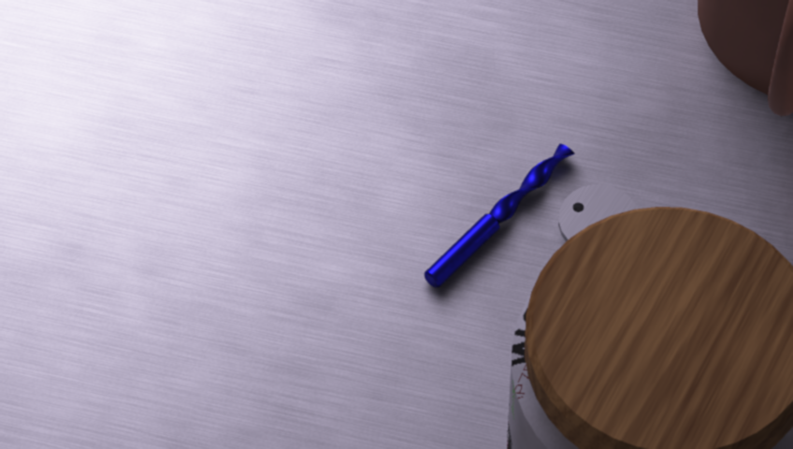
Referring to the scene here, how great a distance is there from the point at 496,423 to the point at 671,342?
14.1 centimetres

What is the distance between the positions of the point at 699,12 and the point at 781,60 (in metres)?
0.095

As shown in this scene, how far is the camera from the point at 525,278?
2.618 feet

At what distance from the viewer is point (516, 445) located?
67.5 cm

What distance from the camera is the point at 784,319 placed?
0.642 m

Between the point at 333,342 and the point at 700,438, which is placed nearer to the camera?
the point at 700,438

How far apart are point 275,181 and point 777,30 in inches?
7.15

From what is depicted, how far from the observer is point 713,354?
25.05 inches

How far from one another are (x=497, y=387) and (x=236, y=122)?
0.461 feet

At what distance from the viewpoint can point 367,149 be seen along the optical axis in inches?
32.57

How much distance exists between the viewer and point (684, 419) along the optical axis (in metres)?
0.626

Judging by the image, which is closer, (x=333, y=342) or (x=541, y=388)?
(x=541, y=388)

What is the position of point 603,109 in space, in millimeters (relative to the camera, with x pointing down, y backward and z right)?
(-41, -835, 74)

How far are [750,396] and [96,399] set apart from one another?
24.4cm

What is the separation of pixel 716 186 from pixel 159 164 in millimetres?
195

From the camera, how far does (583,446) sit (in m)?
0.633

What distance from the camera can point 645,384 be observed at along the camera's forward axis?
632 millimetres

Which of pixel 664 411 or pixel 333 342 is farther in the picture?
pixel 333 342

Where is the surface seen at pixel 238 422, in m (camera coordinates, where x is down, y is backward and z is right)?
(0.065, -0.771, -0.052)

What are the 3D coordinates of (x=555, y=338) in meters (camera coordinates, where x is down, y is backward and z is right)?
(0.031, -0.640, 0.043)

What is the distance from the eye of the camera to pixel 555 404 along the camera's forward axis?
63.1cm
